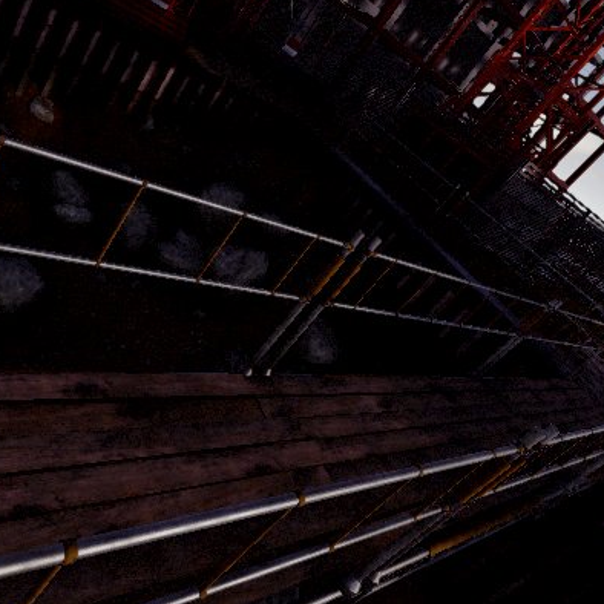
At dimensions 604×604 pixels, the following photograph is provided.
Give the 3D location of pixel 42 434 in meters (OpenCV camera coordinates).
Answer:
(-1.30, 0.64, 2.43)

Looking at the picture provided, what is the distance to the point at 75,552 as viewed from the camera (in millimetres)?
911

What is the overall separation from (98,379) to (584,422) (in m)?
7.78

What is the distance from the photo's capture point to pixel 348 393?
4.54 m

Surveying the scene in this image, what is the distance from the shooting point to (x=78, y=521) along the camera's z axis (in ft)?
7.40

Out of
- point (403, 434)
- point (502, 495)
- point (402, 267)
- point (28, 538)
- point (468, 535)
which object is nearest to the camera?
point (28, 538)

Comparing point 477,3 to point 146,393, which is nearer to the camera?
point 146,393

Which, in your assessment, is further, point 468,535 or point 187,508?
point 468,535

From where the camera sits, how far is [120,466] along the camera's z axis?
2558 millimetres

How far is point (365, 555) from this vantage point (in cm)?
330

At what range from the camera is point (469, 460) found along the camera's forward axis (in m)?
2.12

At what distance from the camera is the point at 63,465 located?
7.79 feet

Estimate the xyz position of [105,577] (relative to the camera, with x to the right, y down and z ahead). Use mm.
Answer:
(-842, 1129, 2181)

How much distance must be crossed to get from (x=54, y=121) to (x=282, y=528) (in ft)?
35.5

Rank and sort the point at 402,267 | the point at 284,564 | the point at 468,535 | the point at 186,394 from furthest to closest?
the point at 402,267
the point at 468,535
the point at 186,394
the point at 284,564

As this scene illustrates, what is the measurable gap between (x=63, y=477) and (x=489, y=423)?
4.80 m

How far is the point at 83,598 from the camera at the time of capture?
6.81ft

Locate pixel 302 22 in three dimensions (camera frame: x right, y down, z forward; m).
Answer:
(0.01, -12.64, 20.51)

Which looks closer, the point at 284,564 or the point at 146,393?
the point at 284,564

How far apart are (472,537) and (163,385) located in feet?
10.6

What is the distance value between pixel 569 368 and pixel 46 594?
35.0ft

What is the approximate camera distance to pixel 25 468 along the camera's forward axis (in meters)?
2.25

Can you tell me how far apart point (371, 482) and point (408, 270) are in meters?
10.6
